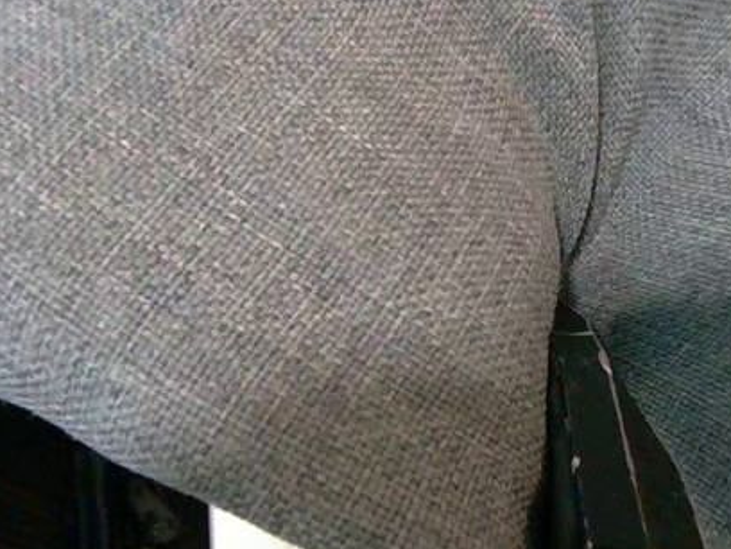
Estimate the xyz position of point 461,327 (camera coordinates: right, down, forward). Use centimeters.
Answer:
(0.9, 0.5, 6.4)

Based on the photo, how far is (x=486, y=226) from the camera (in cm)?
6.9

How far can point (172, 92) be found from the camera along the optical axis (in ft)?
0.22

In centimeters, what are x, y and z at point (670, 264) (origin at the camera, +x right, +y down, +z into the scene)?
(3.8, -0.1, 8.7)

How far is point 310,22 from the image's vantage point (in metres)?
0.07

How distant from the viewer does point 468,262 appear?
6.6cm

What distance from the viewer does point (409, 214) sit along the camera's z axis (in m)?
0.07

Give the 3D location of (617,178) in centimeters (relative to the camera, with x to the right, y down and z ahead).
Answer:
(3.3, -1.3, 9.2)

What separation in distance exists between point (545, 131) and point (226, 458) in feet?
0.17

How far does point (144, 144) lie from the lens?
6.5 centimetres

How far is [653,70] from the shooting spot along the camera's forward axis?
0.296 ft

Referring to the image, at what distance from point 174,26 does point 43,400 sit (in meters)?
0.04

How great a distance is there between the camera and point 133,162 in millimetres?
64

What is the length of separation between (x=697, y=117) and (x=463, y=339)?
48 millimetres

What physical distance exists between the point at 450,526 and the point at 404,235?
0.99 inches

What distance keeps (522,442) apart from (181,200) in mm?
37

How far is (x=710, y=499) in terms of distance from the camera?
0.260ft
